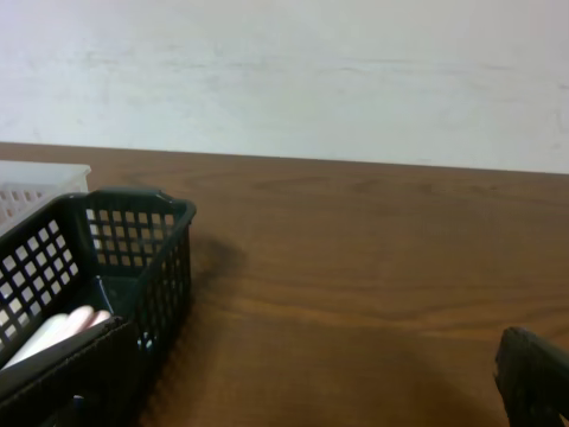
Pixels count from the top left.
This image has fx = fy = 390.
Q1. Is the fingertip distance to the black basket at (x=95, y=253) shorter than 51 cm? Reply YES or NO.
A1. YES.

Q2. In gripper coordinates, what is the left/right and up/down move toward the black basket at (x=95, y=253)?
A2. Left by 20.0 cm, down by 10.7 cm.

